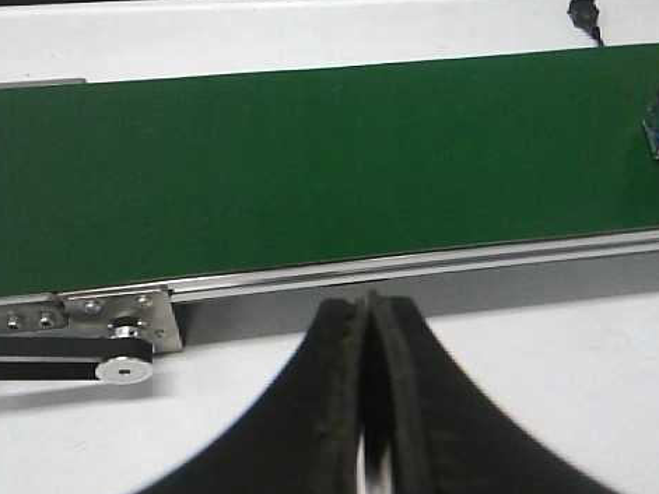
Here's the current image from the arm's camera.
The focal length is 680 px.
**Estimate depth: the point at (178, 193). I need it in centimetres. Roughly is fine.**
About 38 cm from the camera.

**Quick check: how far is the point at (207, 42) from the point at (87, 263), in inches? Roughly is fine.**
Around 10 in, point to point.

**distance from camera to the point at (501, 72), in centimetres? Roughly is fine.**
That's 43 cm.

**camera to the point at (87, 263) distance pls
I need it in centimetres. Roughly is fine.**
That's 35 cm.

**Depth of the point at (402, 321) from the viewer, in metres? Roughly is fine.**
That's 0.11 m.

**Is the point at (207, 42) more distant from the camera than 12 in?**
yes

